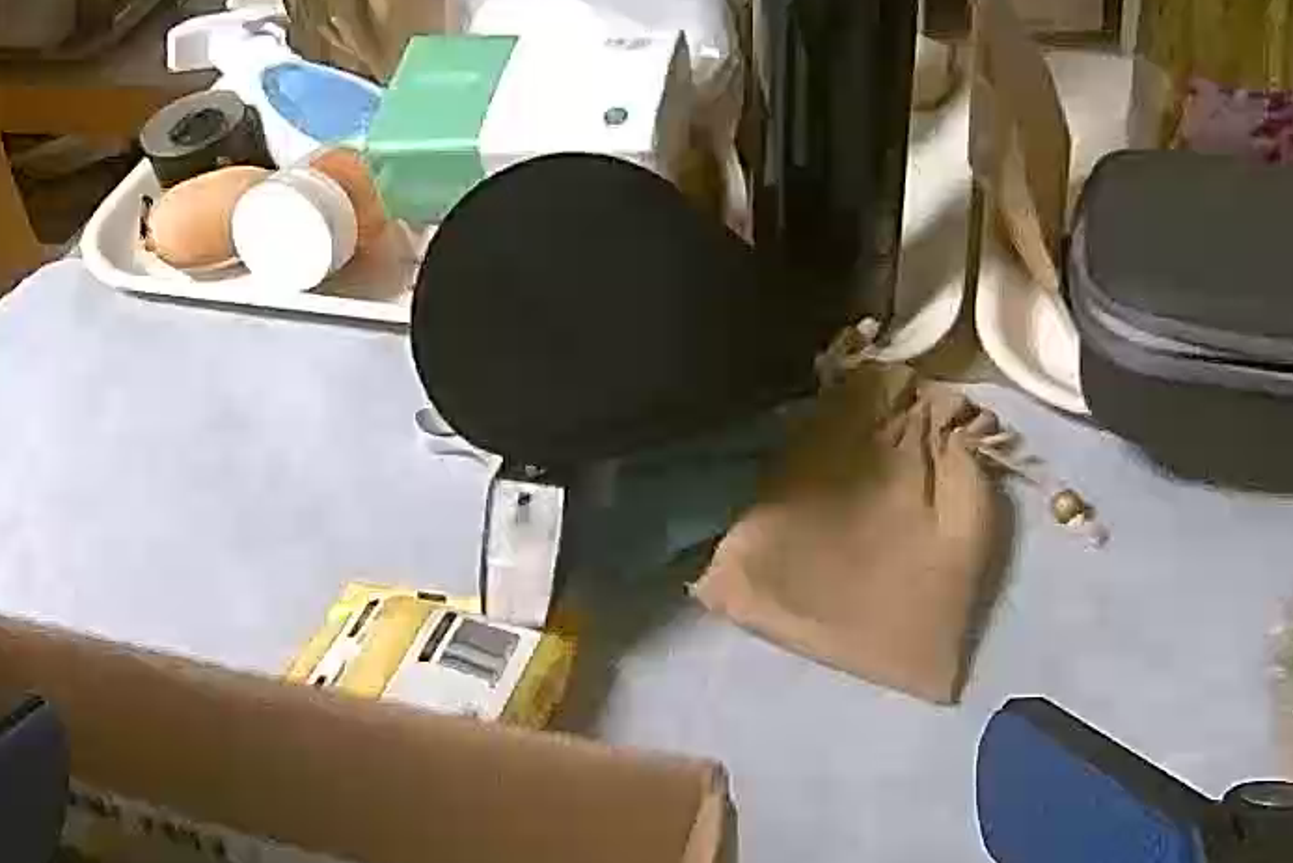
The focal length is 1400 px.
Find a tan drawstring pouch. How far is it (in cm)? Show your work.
Pixel: (876, 541)
Edges: (772, 480), (1001, 573)
Size in the image = √((1001 − 772)² + (573 − 480)²) = 247 px
Physical size ≈ 9.2 cm
Depth = focal length × physical size ÷ size in the image = 1400 × 9.2 ÷ 247 = 52.1 cm
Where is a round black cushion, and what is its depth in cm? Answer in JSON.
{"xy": [587, 308], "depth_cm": 46.6}
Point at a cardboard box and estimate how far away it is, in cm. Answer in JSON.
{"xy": [252, 755], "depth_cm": 28.6}
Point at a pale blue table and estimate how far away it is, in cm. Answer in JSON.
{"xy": [159, 457], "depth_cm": 57.6}
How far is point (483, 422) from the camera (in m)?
0.461
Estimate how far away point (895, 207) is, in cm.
55.7
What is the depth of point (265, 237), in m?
0.625
